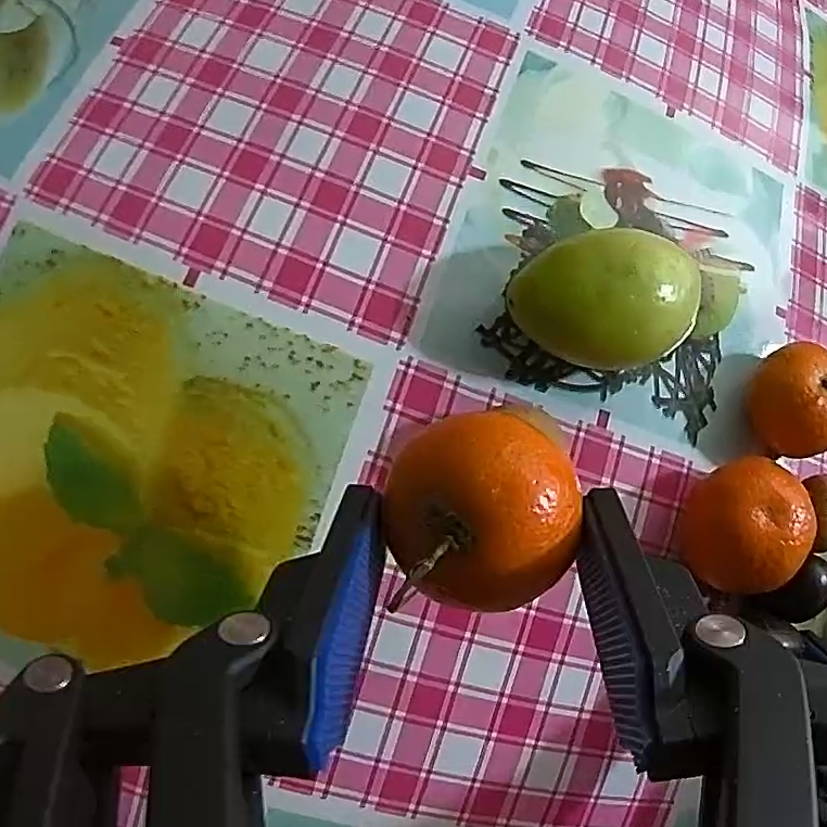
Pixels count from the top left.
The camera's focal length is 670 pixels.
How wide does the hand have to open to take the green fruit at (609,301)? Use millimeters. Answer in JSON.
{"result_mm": 38}

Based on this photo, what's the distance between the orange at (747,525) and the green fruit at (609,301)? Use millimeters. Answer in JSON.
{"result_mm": 72}

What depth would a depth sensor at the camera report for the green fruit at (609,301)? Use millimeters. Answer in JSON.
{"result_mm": 168}

